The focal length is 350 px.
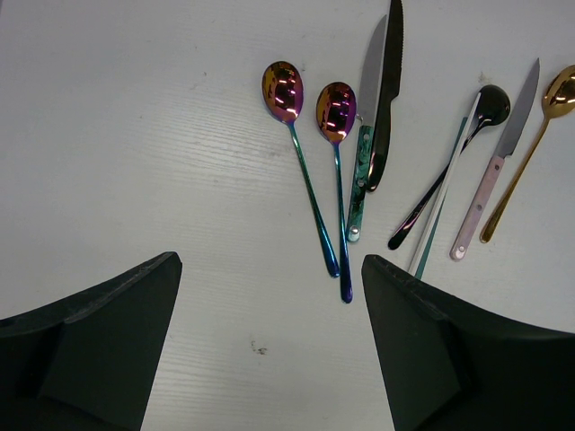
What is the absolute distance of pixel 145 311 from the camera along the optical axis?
0.115 meters

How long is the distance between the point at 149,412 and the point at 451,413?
1.013 feet

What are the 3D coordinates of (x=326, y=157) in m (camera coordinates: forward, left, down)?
(0.339, -0.042, -0.061)

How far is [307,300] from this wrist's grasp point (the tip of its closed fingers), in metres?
0.191

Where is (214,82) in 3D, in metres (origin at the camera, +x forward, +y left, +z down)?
(0.333, 0.066, -0.133)

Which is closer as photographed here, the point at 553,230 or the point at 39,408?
the point at 39,408

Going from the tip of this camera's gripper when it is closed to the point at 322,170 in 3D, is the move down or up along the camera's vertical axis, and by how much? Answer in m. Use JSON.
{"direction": "up", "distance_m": 0.066}

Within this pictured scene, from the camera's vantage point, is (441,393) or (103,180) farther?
(103,180)

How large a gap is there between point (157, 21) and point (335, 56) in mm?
174

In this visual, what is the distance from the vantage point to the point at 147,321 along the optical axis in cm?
11.7

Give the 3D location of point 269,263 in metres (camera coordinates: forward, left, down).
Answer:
(0.328, 0.013, 0.039)

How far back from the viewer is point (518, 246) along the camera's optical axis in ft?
1.162

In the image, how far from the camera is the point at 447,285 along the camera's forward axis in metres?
0.344

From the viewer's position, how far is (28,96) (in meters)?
0.315

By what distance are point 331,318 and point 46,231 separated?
0.270 metres

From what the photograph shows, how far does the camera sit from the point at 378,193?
343 millimetres

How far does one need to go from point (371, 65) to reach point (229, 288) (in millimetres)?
259

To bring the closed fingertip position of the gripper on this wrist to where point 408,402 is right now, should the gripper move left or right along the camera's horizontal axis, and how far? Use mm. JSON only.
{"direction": "right", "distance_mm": 41}

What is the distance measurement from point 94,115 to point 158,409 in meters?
0.273

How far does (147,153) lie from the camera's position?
32.3 cm

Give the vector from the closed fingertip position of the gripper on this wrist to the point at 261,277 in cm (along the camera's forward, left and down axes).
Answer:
(17.7, 1.4, 3.6)

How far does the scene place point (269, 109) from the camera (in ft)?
1.104

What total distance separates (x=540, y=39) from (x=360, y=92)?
0.211m

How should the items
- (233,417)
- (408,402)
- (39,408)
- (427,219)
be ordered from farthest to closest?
(427,219) → (233,417) → (408,402) → (39,408)

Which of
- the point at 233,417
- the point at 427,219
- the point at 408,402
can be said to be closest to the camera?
the point at 408,402

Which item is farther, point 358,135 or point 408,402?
point 358,135

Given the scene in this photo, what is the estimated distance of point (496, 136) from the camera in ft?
1.178
